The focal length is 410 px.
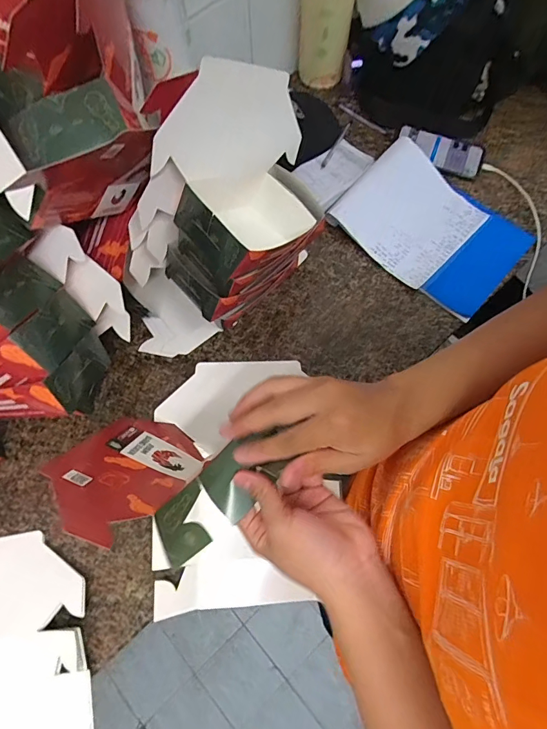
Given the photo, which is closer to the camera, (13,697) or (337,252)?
(13,697)

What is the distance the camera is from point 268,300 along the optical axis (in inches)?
27.55

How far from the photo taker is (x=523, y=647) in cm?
20.7

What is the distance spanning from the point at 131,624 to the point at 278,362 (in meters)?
0.43

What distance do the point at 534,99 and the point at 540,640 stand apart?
0.99 metres

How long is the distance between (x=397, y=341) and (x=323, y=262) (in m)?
0.19

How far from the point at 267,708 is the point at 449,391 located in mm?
1303

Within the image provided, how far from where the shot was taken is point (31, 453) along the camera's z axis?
63.3 cm

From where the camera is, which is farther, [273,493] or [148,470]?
[148,470]

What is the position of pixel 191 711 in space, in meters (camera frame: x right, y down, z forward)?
(-0.243, 1.025, 1.210)

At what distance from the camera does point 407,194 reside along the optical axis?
73.1 centimetres

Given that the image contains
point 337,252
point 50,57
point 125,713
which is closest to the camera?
point 50,57

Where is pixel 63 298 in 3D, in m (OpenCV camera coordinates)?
(-0.276, -0.087, 0.538)

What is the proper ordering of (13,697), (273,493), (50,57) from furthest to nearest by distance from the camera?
(13,697), (50,57), (273,493)

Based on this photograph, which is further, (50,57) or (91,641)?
(91,641)

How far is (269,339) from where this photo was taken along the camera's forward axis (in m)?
0.68

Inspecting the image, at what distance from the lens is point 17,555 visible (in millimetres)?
583

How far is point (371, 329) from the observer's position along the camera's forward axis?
26.85 inches

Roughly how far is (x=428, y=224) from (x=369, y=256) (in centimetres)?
12.4

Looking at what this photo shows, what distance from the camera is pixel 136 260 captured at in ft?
1.90

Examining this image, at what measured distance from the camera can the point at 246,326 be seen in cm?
69.0

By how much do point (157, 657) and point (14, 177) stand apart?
135.5cm

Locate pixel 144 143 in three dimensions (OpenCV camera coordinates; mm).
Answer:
(-152, -260, 482)
